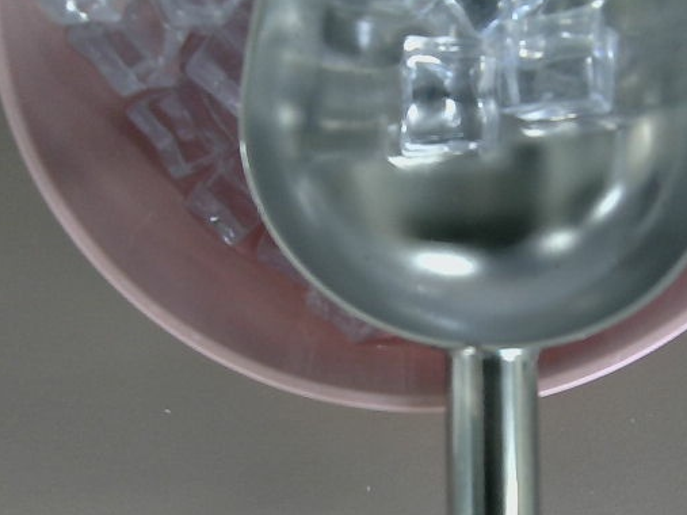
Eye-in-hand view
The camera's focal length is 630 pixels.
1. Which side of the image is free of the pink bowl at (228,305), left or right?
right
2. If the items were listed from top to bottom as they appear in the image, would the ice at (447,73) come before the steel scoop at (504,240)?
yes
